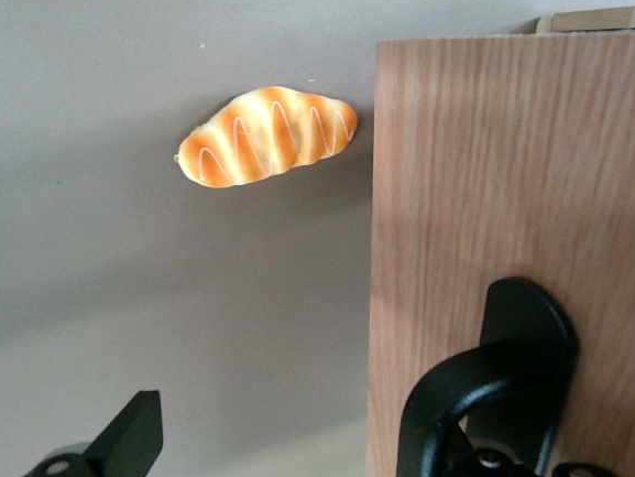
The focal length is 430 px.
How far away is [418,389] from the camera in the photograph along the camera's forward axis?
0.120m

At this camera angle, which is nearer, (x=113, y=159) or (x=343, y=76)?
(x=113, y=159)

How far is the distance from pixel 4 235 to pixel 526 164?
33.8cm

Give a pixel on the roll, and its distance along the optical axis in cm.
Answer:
[266,137], 29.7 cm

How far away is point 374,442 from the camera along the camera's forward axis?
221 mm

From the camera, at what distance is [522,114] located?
11.5 cm

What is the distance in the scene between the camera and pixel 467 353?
12.3cm

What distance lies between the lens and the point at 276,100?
0.978ft

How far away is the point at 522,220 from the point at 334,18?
10.38 inches

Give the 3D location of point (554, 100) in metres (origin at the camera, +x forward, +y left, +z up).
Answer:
(0.106, -0.059, 0.034)

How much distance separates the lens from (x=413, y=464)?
0.117m

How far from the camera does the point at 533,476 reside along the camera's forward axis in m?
0.101

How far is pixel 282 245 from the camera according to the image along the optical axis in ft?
1.231

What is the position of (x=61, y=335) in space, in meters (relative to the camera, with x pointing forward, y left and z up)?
(0.342, 0.207, -0.078)

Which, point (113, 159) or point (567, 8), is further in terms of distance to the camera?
point (567, 8)

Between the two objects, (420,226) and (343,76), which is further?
(343,76)

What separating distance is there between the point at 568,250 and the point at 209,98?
0.893ft

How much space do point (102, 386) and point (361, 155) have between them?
0.988 ft
